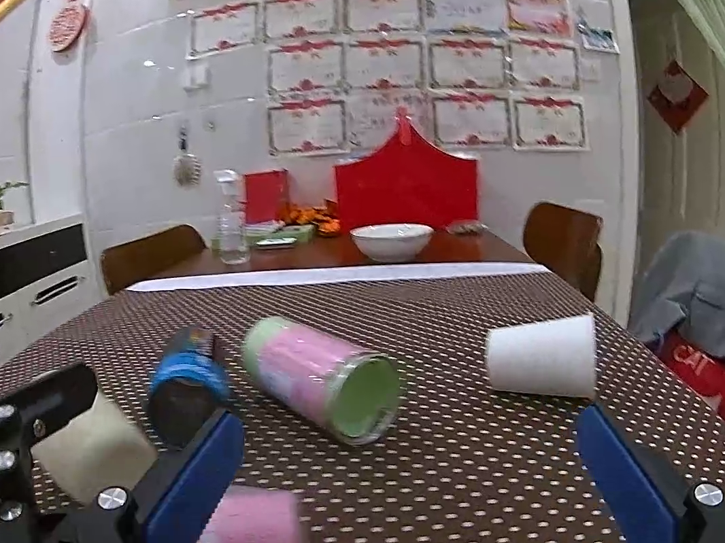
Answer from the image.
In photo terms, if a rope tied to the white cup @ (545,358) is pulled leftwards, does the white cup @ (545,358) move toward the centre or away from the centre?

Toward the centre.

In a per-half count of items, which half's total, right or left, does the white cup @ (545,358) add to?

Right.

